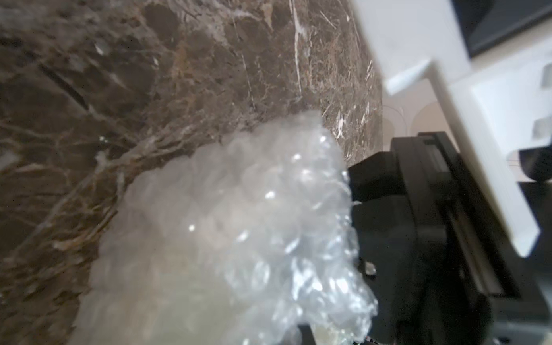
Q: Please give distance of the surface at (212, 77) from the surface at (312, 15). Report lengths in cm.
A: around 13.6 centimetres
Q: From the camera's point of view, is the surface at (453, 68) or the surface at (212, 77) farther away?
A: the surface at (212, 77)
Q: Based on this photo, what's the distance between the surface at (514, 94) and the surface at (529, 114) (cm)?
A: around 0.9 centimetres
